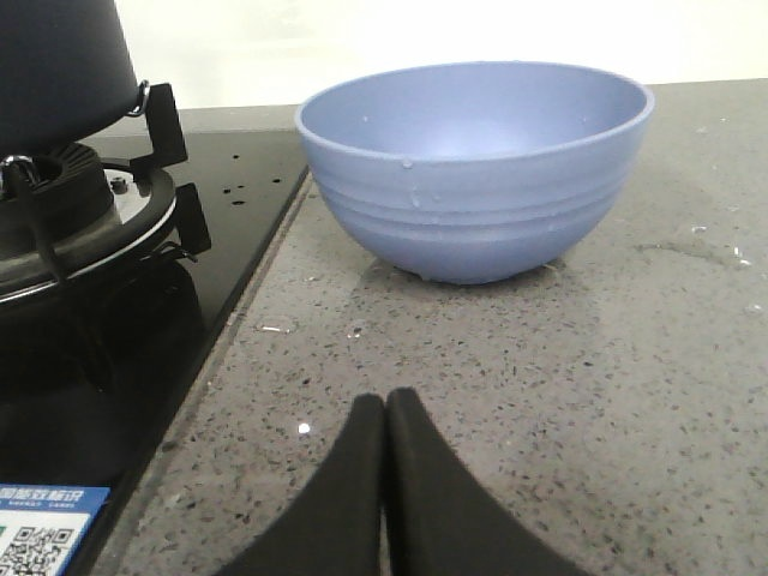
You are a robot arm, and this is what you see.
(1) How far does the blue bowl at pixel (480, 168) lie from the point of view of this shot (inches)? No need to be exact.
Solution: 7 inches
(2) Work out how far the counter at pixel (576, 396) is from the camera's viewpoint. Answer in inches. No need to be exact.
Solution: 8 inches
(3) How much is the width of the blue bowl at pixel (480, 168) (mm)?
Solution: 119 millimeters
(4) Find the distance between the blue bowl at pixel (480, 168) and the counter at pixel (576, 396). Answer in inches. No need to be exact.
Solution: 3 inches
